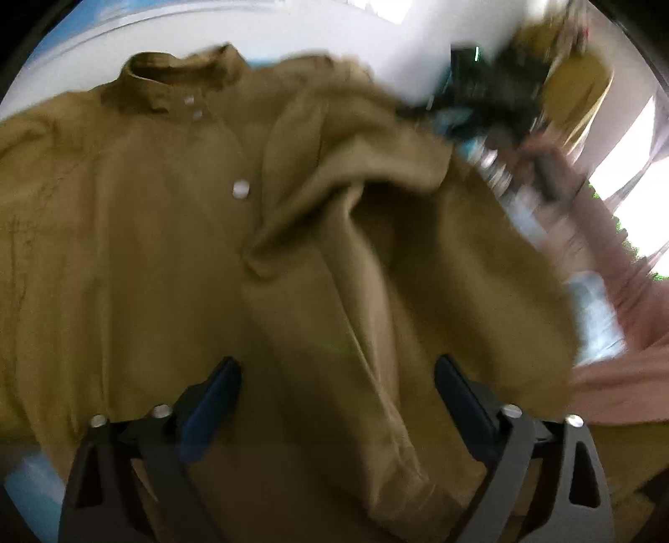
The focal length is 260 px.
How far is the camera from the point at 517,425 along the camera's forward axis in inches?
2.29

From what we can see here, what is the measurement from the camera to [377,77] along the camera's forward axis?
451 mm

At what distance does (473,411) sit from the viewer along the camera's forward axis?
7.5 centimetres

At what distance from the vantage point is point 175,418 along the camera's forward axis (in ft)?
0.211

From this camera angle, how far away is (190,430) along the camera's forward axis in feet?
0.204

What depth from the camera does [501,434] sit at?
0.058m

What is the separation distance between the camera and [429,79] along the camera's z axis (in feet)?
1.783

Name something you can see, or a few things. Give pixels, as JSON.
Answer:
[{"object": "mustard-brown shirt", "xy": [175, 233]}]
